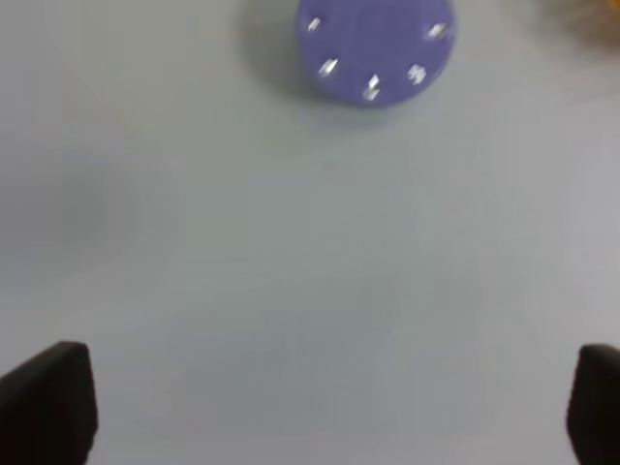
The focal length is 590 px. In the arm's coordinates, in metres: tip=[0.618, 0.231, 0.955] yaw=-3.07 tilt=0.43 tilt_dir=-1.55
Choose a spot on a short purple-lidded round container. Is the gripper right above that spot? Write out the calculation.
Short purple-lidded round container: at (374, 44)
Going straight down, the gripper lands at: (312, 298)
Error right in the image ≈ 0.032 m
Error up in the image ≈ 0.131 m
Image right, in the arm's axes = (cos(yaw), sin(yaw)) = (cos(-3.07), sin(-3.07)) = (-0.997, -0.072)
Image up, in the arm's axes = (-sin(yaw), cos(yaw)) = (0.072, -0.997)
Move = error right · image right + error up · image up = 0.032 · (-0.997, -0.072) + 0.131 · (0.072, -0.997) = (-0.022, -0.133) m
New position = tip + move = (0.618, 0.231) + (-0.022, -0.133) = (0.596, 0.098) m
Distance to move = √((-0.022)² + (-0.133)²) = 0.135 m
Lined up (within 0.02 m)? 0.135 ≥ 0.02, so no
